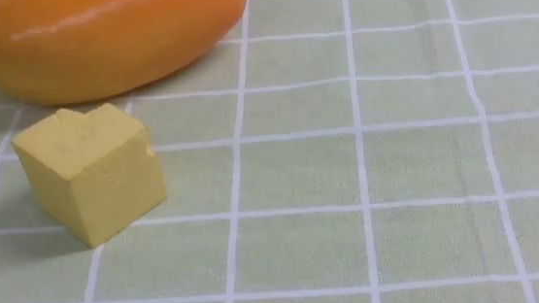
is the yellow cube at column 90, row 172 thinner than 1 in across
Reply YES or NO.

NO

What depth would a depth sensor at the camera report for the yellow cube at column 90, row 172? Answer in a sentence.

Along the camera's viewing axis, the yellow cube at column 90, row 172 is 12.0 in out.

